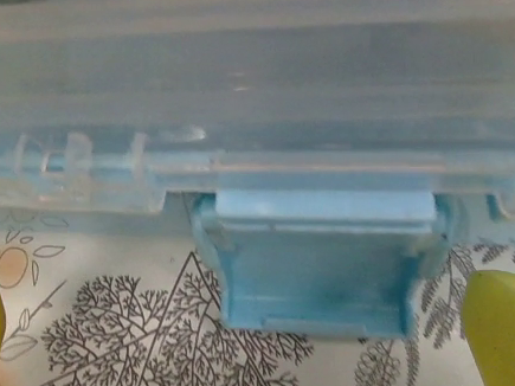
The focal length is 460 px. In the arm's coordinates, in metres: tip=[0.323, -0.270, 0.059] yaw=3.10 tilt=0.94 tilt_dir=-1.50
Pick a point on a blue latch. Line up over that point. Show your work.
Blue latch: at (314, 259)
Going straight down, the gripper lands at: (255, 318)
Gap right in the picture ≈ 0.017 m
Gap up in the picture ≈ 0.002 m
Picture right, in the arm's axes = (cos(yaw), sin(yaw)) = (cos(3.10), sin(3.10)) = (-0.999, 0.042)
Picture up, in the arm's axes = (-sin(yaw), cos(yaw)) = (-0.042, -0.999)
Move = gap right × picture right + gap up × picture up = 0.017 × (-0.999, 0.042) + 0.002 × (-0.042, -0.999) = (-0.017, -0.001) m
Target = tip + move = (0.323, -0.270) + (-0.017, -0.001) = (0.306, -0.271) m
Distance to move = √((-0.017)² + (-0.001)²) = 0.017 m
Lined up before moving (within 0.02 m)? 0.017 < 0.02, so yes
